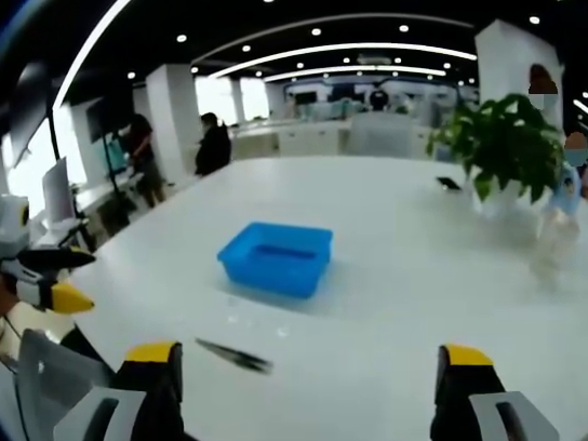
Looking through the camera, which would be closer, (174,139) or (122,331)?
(122,331)

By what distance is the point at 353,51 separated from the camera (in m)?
3.831

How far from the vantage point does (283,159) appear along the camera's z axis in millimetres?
1154

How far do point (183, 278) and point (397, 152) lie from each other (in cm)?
165.1

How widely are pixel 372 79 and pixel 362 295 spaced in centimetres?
557.6

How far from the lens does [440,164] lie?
34.16 inches

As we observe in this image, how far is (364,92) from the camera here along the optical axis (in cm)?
444.9

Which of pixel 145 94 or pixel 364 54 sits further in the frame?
pixel 364 54

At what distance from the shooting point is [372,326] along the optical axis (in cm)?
26.6

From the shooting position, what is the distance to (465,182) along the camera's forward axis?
0.670 m

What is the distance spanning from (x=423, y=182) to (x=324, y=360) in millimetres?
685

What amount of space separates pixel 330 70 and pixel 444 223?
5408 millimetres

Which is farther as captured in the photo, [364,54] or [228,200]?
[364,54]

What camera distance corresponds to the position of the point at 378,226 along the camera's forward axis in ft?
1.578

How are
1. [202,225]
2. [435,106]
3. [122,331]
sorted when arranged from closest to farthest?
[122,331], [202,225], [435,106]

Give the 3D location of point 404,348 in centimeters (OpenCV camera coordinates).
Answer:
(13.5, 15.7, 22.5)

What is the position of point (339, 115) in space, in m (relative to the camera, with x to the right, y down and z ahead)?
(0.932, -2.227, 4.384)

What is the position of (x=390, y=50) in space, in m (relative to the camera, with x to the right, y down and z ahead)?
(1.951, -3.652, 3.525)

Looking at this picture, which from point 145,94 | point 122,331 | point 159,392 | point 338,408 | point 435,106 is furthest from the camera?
point 145,94

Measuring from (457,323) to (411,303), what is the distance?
0.080m

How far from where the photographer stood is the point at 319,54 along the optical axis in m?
4.180

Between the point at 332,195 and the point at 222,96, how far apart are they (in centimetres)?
514.3

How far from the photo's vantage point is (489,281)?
277 millimetres
